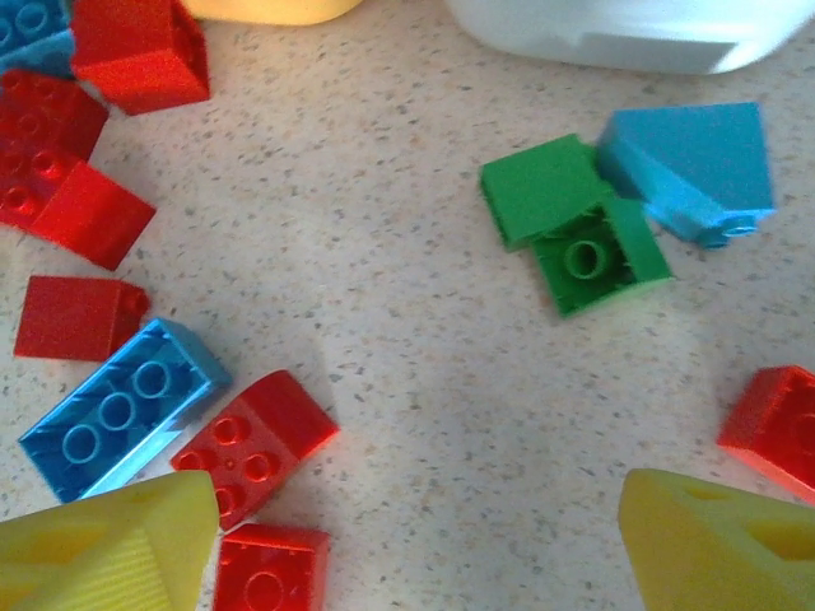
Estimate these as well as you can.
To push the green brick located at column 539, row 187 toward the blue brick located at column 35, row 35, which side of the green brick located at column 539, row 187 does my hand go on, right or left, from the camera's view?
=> right
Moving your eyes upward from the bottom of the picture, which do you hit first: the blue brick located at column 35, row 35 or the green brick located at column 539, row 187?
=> the green brick
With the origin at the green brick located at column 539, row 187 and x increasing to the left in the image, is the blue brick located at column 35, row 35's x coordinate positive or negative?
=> positive
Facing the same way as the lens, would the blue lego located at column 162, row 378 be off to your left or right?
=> left
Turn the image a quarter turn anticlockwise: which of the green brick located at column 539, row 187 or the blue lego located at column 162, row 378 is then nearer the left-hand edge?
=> the green brick
